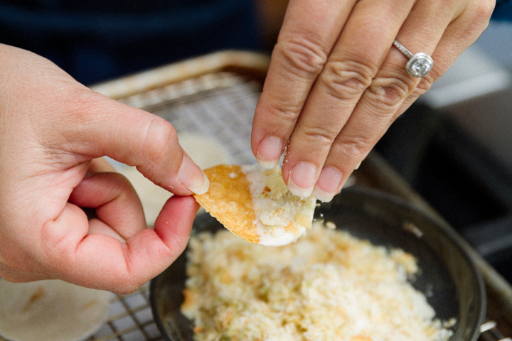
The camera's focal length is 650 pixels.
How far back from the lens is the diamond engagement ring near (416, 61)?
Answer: 0.239 metres
